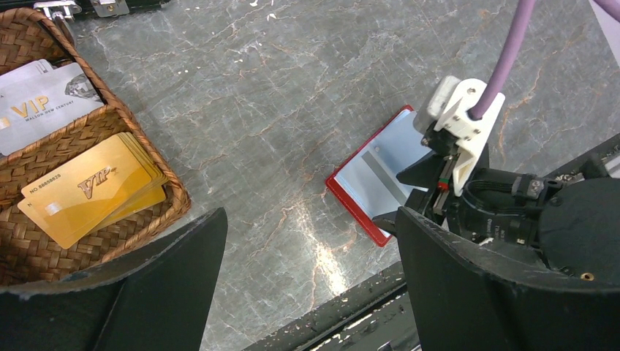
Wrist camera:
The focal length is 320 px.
Which way should the gripper move sideways to back away from the pale credit card at pixel (50,99), right or left, from the camera's view?
=> right
To slide the wicker basket at pixel (35,259) away from the centre of the photo, which side of it should you push on, left or right?
=> right
If the camera panned right, would the wicker basket at pixel (35,259)'s distance from the centre of the view grow?
=> yes
